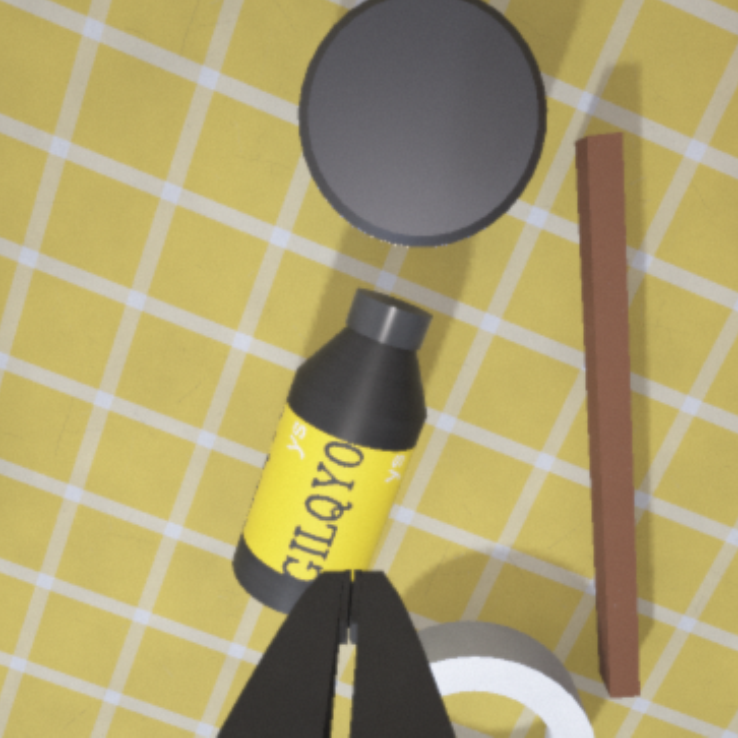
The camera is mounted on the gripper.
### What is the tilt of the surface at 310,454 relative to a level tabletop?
24°

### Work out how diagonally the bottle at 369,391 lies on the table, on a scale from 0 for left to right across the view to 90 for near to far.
71°

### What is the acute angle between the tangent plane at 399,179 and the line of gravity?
90°

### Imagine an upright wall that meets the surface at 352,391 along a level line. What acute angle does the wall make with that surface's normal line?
31°

